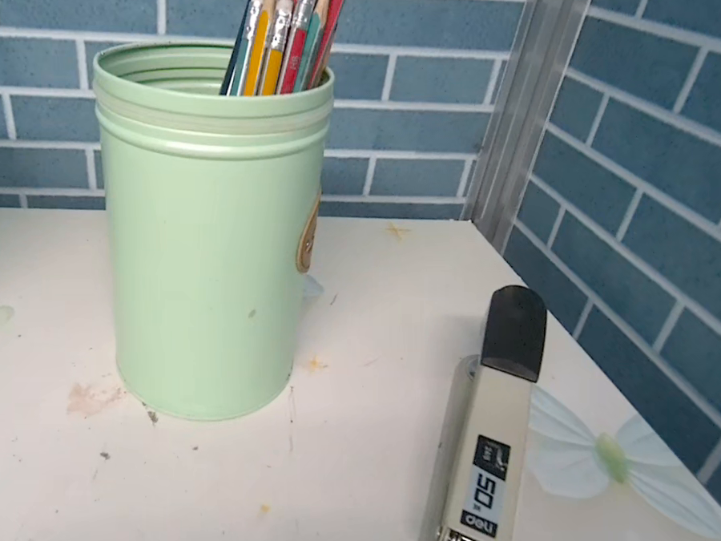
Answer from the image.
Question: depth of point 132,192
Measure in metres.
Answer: 0.221 meters.

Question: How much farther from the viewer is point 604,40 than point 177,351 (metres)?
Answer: 0.218 meters.

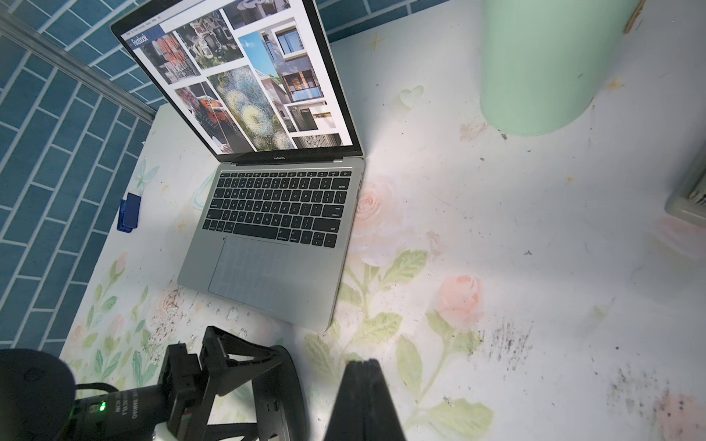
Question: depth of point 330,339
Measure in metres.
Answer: 0.290 meters.

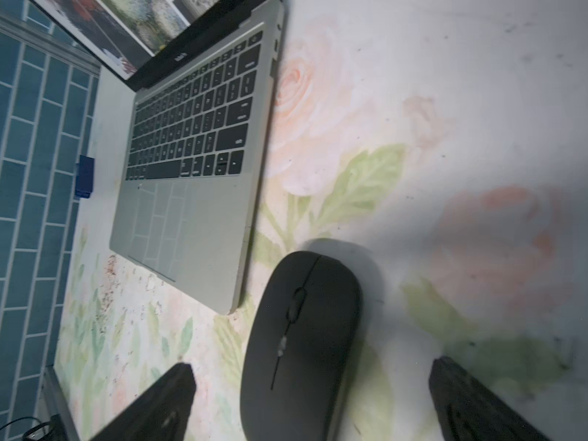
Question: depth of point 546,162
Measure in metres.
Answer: 0.079 meters.

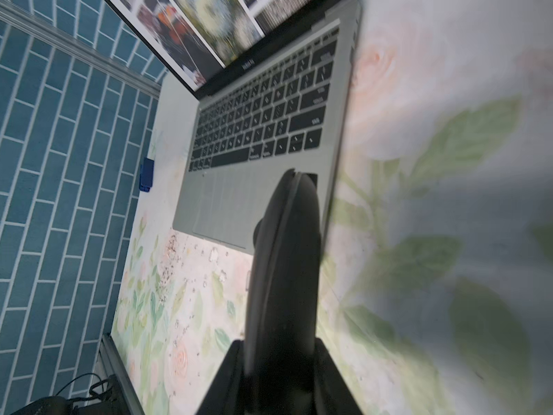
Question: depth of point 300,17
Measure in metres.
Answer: 0.232 meters.

